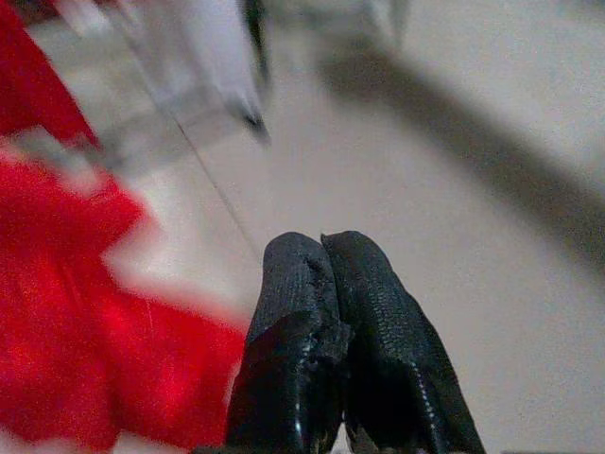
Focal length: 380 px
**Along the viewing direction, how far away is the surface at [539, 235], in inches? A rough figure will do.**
34 in

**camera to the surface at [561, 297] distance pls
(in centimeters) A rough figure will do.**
81 cm

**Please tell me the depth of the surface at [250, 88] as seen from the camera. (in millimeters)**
1109 mm

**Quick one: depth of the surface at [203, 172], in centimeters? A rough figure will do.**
104 cm

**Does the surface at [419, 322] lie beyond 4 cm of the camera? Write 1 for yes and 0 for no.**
1

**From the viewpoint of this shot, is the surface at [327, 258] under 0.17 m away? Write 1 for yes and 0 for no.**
1

